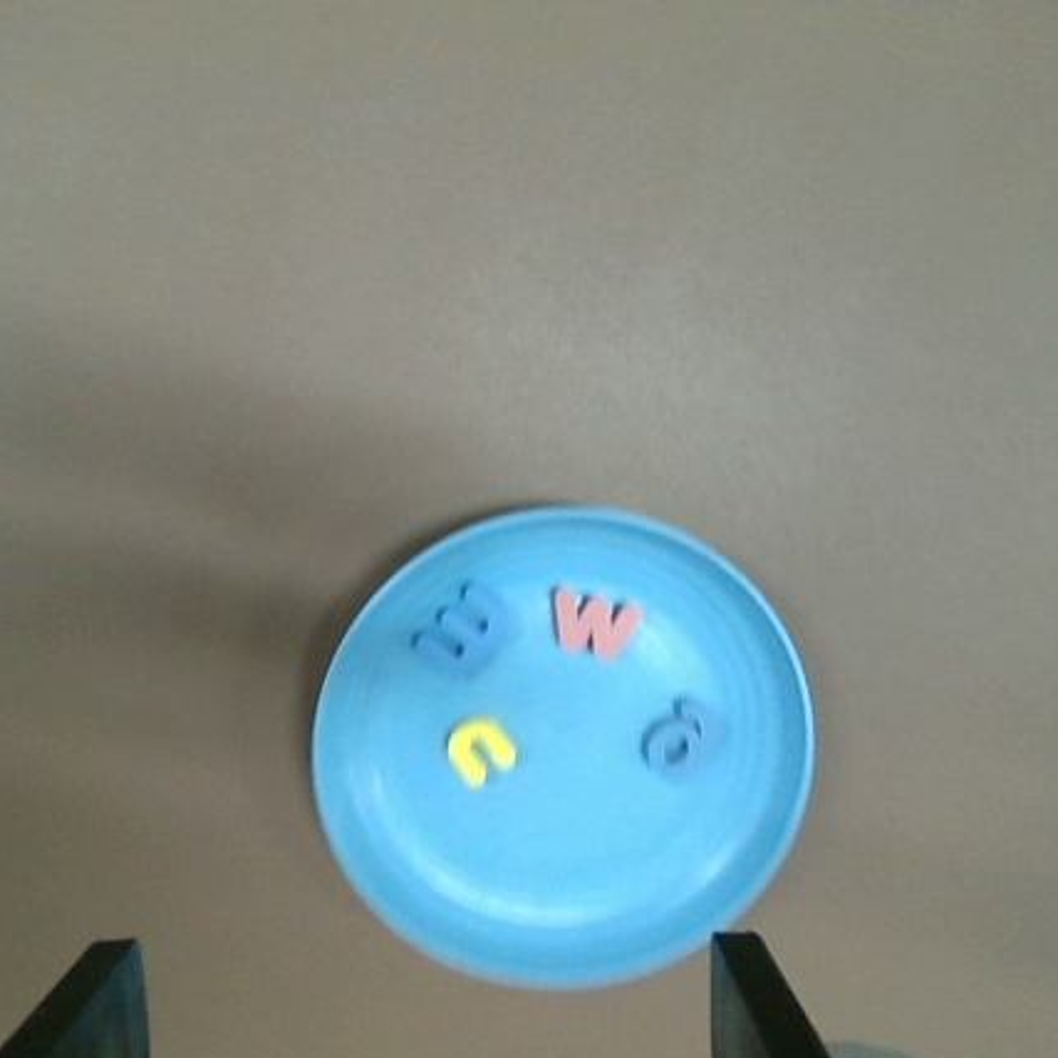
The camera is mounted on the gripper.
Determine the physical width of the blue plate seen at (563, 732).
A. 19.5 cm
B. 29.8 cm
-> A. 19.5 cm
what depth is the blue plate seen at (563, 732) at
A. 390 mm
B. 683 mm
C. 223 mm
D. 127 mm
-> A. 390 mm
